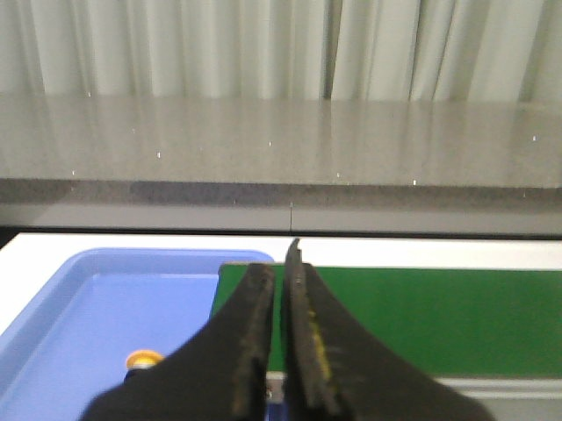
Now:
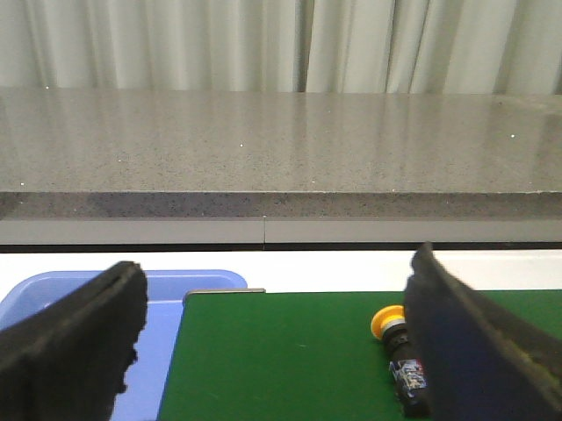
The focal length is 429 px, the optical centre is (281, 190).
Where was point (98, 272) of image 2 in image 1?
[140, 250]
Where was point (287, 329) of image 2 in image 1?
hidden
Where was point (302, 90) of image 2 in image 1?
[328, 98]
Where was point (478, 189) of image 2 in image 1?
[497, 183]
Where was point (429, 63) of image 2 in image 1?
[452, 72]
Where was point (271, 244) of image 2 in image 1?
[297, 231]
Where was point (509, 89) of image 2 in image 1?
[535, 96]
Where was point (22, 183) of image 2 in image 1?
[73, 172]
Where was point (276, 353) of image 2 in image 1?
hidden
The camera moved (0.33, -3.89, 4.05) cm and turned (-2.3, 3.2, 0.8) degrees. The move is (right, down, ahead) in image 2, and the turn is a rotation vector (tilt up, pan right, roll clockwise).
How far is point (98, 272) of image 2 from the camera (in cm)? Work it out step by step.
In image 1: (140, 250)
Lens distortion: small
With the camera's turn undone = (140, 250) rotated by (2.3, -3.2, -0.8) degrees = (114, 236)
Parallax in y = 236 − 272 = -36 px
Pixels from centre = 236 − 190 = 46 px
Depth = (focal length × move down − pixels from centre × move ahead) ÷ parallax = (429 × (-3.89) − 46 × 4.05) ÷ (-36) = (-1668.81 − 186.3) ÷ (-36) = -1855.11 ÷ (-36) = 51.5 cm
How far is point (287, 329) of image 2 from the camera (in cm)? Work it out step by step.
In image 1: hidden, so can't triangulate
Depth by eye ≈ 38.1 cm
